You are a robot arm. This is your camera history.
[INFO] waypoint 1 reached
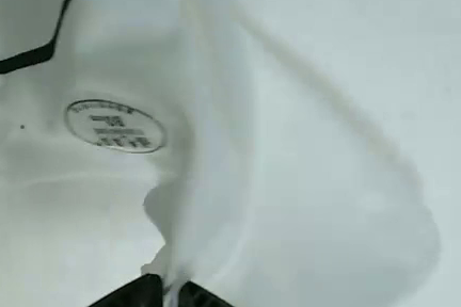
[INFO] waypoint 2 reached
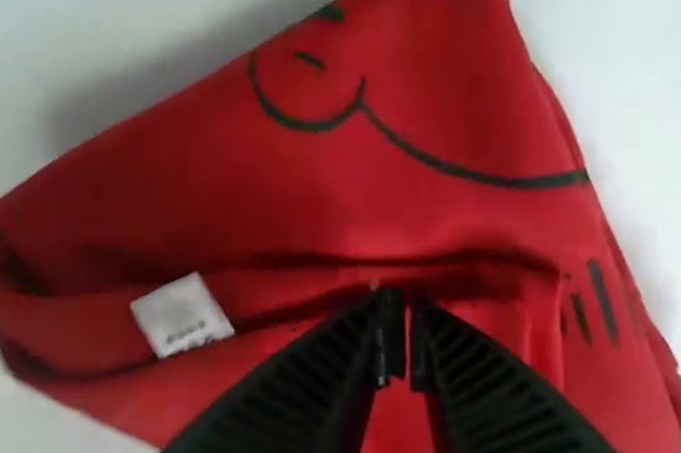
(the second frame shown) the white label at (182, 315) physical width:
1.8 cm
